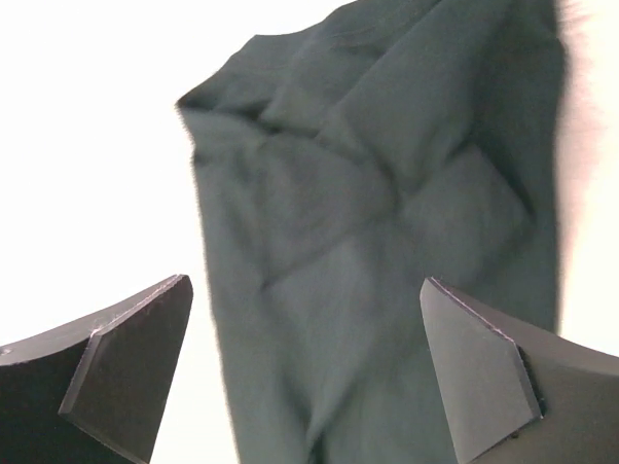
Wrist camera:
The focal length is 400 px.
Depth reading at the point at column 183, row 233? In inches, please.
Answer:
15.7 in.
distance camera the point at column 425, row 205
In inches, please.
Answer:
8.9 in.
Checking: how far is the point at column 135, row 408 from my camera right now? In inches, please.
Answer:
4.1 in.
Who's closer to the camera, the point at column 60, row 219 or the point at column 169, row 261?
Answer:
The point at column 169, row 261.
Judging from the image, how far is the point at column 425, row 205 from the point at column 60, row 219? In inches, please.
Answer:
19.6 in.
Does the gap between the lens and the point at column 368, row 329 exceed 20 in? Reply YES or NO.
Answer:
NO.
i need the depth for the point at column 202, row 344
In inches, please.
Answer:
15.6 in.
What distance separates the point at column 368, row 329 from the point at column 135, row 408? In inches, please.
Answer:
7.1 in.
